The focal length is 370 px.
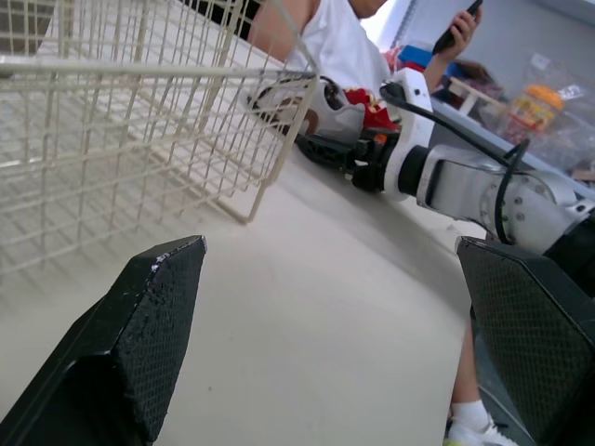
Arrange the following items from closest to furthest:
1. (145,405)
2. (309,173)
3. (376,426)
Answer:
(145,405)
(376,426)
(309,173)

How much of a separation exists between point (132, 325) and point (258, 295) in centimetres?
15.4

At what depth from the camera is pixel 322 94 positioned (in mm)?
391

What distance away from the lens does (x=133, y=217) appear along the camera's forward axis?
22.0 cm

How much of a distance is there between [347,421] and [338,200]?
211 mm

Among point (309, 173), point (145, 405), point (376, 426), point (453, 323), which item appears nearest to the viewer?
point (145, 405)

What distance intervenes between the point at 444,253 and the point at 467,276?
0.270m

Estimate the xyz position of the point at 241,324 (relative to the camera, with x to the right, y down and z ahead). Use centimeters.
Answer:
(-3.1, 5.3, 19.1)

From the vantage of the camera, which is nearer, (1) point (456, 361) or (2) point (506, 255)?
(2) point (506, 255)

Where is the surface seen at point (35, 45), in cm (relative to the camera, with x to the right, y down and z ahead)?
(-20.6, -13.8, 28.0)

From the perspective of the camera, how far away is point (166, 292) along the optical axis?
7.3 centimetres

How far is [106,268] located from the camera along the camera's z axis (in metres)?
0.185

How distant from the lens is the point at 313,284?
0.240 m

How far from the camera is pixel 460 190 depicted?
0.322 metres

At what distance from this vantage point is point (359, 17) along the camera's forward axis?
1.113 metres

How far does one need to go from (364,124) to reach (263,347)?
325mm

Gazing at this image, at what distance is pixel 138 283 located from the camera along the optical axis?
0.220ft

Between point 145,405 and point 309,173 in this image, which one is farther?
point 309,173

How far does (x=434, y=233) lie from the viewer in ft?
1.232

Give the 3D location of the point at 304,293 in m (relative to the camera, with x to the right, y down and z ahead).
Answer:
(0.002, 0.044, 0.230)

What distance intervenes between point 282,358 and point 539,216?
21.4 cm

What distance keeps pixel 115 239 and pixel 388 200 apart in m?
0.277

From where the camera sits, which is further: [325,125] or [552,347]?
[325,125]
